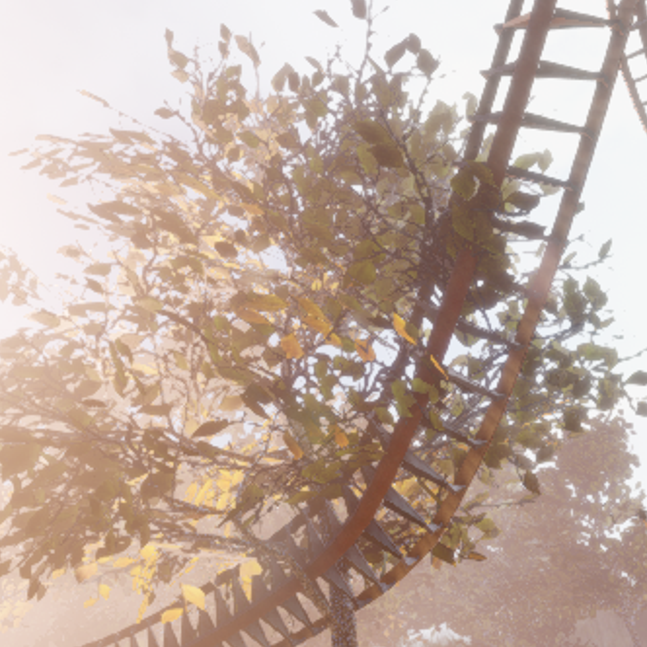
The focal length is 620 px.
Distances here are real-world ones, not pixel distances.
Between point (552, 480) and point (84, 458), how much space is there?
58.9 metres

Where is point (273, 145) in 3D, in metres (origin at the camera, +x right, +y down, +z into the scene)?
(-1.51, -5.85, 19.91)

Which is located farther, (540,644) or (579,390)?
(540,644)

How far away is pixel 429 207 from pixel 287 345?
10.4ft

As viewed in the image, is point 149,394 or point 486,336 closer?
point 486,336

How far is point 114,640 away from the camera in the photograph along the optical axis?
787 inches

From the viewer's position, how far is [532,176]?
9.68m

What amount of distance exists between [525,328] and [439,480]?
3.07 m

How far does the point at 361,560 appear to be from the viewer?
12.7 metres

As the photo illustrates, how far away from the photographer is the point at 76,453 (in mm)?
9633

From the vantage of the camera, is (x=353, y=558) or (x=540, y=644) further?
(x=540, y=644)

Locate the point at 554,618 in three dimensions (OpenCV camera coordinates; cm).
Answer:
(2854, 3544, 7717)

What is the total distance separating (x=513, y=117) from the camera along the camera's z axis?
9.55m

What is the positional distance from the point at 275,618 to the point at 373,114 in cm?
1239

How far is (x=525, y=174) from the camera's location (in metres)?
9.72

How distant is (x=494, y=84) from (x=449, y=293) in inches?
161

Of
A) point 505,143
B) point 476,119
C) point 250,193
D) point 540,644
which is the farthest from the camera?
point 540,644

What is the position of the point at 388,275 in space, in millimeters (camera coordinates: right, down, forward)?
(1648, -1224, 14917)

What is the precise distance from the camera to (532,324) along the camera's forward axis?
33.4 ft

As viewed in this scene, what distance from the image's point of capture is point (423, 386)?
387 inches

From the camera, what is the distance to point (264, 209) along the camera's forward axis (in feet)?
39.1

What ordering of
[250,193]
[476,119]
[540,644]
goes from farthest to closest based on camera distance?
[540,644] → [250,193] → [476,119]

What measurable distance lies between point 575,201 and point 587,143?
38.9 inches
